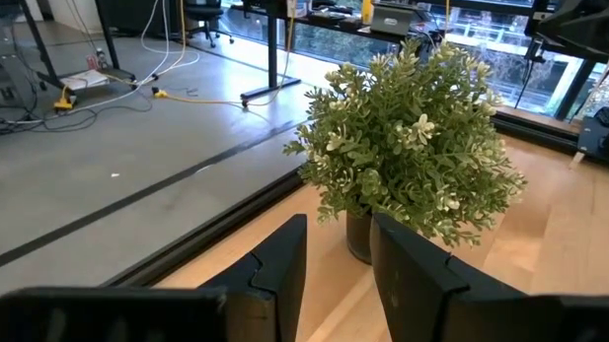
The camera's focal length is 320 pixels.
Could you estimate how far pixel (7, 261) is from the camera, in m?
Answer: 1.32
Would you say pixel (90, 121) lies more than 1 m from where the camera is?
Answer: yep
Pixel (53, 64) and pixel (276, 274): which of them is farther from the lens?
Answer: pixel (53, 64)
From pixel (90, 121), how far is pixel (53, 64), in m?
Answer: 1.21
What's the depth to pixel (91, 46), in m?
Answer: 3.55
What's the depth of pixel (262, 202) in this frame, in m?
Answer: 0.40
